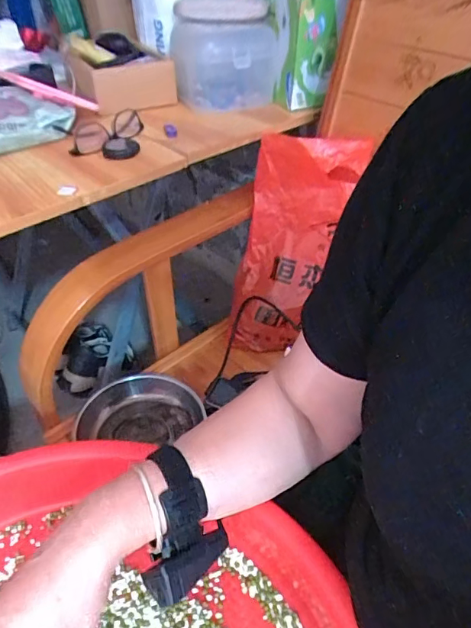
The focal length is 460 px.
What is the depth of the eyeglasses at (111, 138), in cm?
69.6
